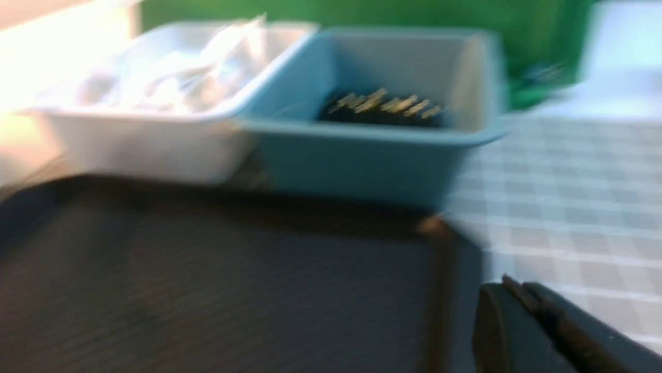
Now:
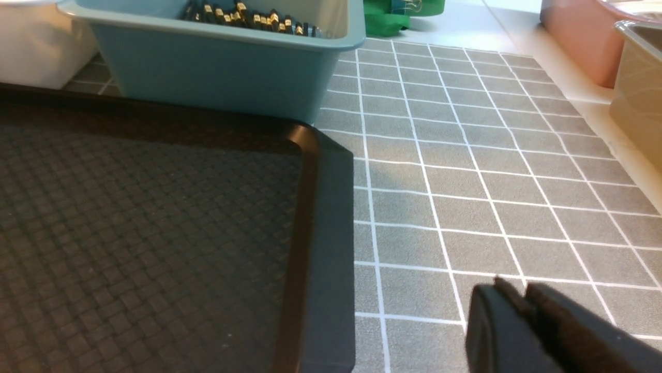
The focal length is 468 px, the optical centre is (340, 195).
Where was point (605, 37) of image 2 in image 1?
out of view
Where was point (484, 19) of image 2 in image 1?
[622, 86]
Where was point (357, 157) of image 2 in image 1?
[489, 248]
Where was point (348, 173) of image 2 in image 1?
[482, 271]
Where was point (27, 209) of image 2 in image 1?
[197, 297]
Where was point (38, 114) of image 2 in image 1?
[206, 207]
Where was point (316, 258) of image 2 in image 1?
[454, 366]
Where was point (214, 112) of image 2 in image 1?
[350, 203]
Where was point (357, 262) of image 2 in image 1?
hidden
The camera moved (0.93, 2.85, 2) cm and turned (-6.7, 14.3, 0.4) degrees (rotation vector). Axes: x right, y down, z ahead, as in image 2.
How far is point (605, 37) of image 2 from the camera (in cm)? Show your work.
In image 1: out of view, so can't triangulate
Estimated depth ≈ 61.1 cm
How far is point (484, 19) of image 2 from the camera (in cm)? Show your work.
In image 1: (622, 86)
Lens distortion: small
Without the rotation = (622, 86) rotated by (6.7, -14.3, -0.4) degrees = (486, 40)
Shift in y = 40 − 19 = 21 px
Pixels from centre = 40 − 195 = -155 px
Depth = (focal length × move down − pixels from centre × move ahead) ÷ shift = (468 × 2.85 − (-155) × 2) ÷ 21 = (1333.8 − (-310)) ÷ 21 = 1643.8 ÷ 21 = 78.3 cm
